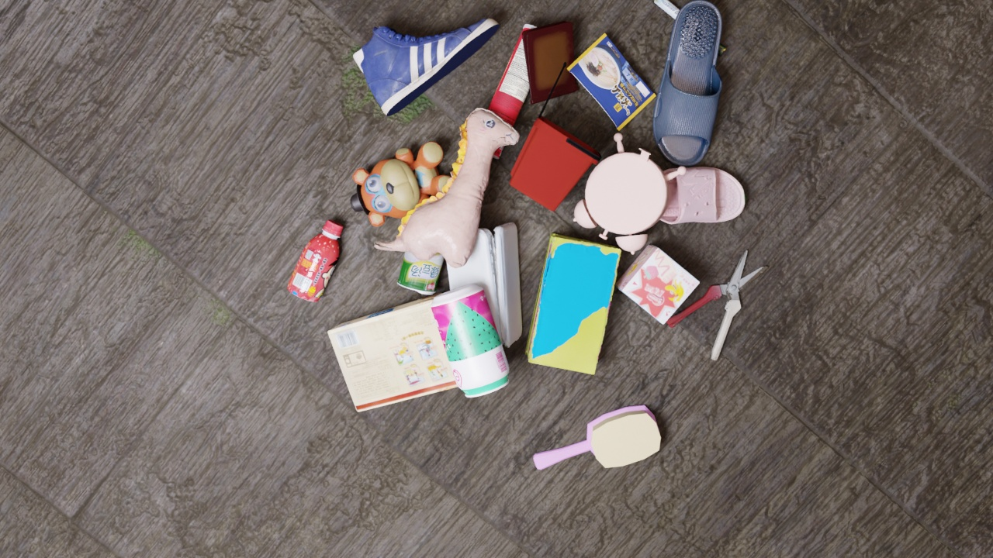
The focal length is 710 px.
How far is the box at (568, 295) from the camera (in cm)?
120.7
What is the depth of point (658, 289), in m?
1.158
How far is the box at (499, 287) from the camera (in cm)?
119.5
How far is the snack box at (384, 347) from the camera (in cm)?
120.9
